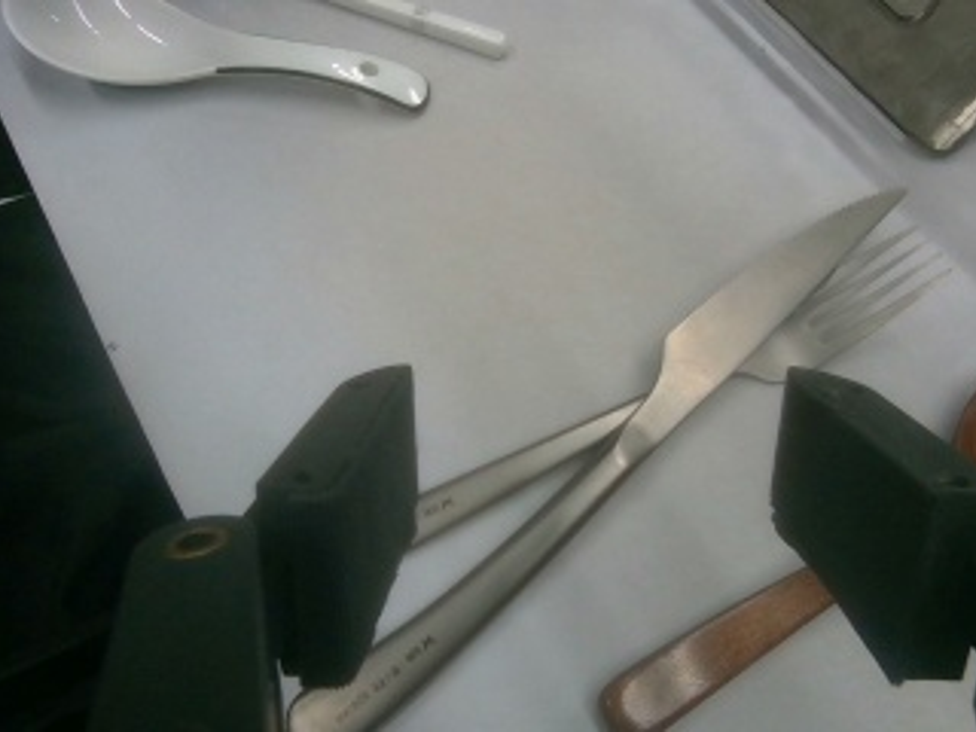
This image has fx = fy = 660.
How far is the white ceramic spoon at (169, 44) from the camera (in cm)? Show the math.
Physical span ≈ 12.4 cm
Edges: (14, 32), (400, 64)
Apparent span = sqrt((400 - 14)^2 + (64 - 32)^2) = 387 px
Depth = focal length * physical span / apparent span = 660 * 12.4 / 387 = 21.1 cm
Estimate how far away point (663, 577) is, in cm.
17.7
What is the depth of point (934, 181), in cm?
23.1
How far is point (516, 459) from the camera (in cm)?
18.5
